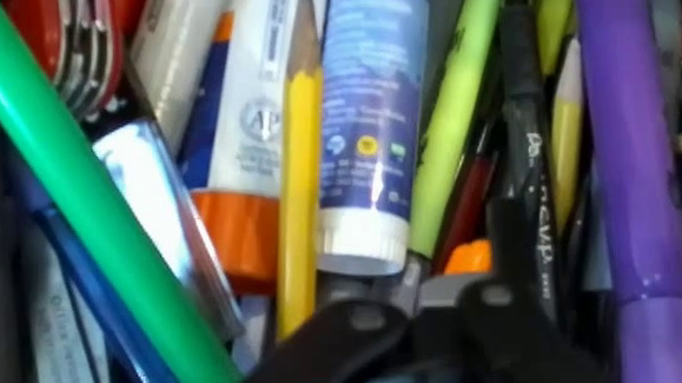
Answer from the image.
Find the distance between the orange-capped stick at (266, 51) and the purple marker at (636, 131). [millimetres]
around 82 millimetres
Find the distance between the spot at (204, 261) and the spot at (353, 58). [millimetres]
around 54 millimetres
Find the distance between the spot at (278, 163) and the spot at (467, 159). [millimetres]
around 52 millimetres
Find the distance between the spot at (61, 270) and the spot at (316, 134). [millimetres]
around 56 millimetres
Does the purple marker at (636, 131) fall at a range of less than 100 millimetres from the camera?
no
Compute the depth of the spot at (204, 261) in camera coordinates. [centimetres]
around 17 centimetres
